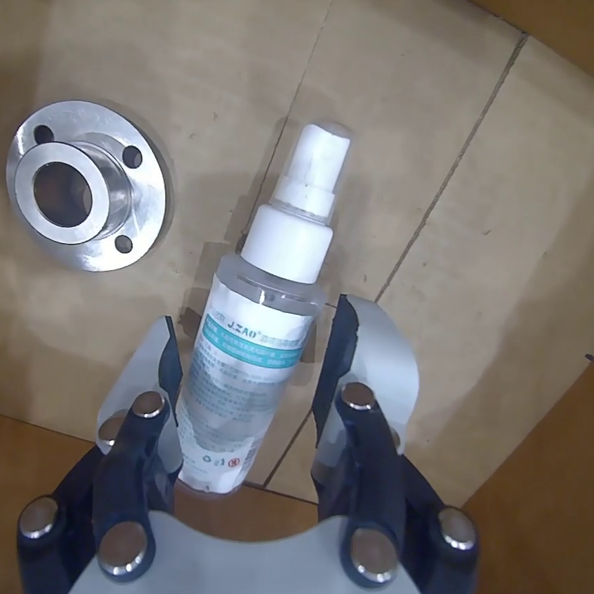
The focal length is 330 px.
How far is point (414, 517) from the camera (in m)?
0.069
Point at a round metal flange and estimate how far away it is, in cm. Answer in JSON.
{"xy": [66, 145], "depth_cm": 9.6}
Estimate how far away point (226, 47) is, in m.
0.102
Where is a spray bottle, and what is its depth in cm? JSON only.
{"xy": [266, 299], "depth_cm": 10.0}
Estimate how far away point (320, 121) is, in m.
0.110
